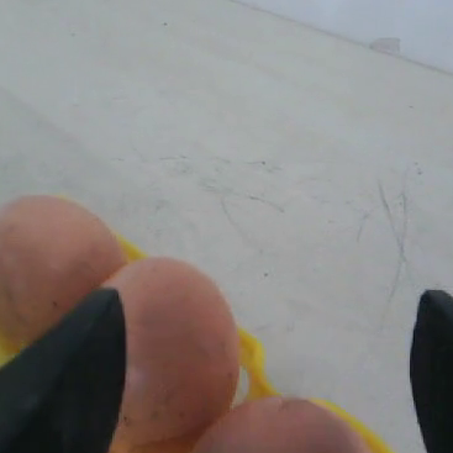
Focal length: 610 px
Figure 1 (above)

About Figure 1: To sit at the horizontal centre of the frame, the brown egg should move right.
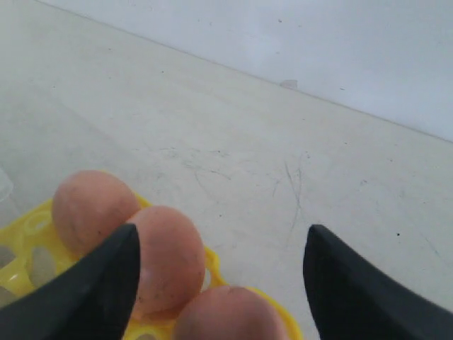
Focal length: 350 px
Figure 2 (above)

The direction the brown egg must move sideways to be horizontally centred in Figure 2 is right.
